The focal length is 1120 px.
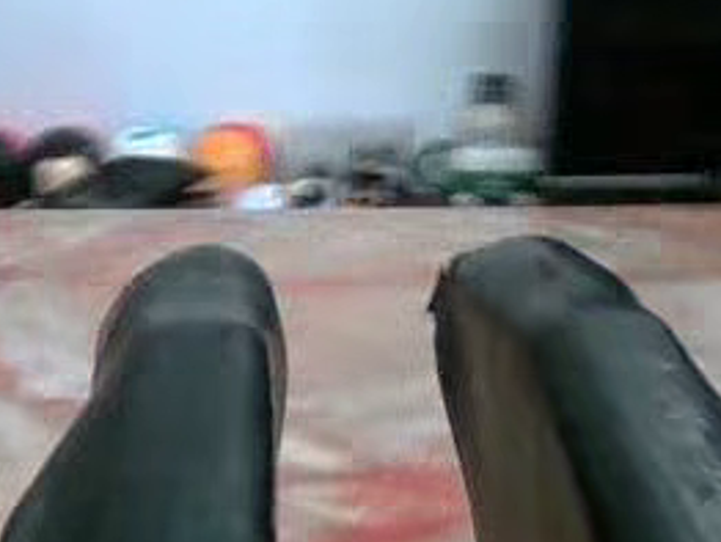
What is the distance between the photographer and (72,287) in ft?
2.24

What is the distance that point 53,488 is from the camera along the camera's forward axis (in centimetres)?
7.0

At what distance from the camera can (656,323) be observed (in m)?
0.08

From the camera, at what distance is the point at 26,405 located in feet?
1.68

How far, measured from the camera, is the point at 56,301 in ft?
2.16

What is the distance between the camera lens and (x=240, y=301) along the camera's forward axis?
0.283 ft

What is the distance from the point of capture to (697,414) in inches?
2.92
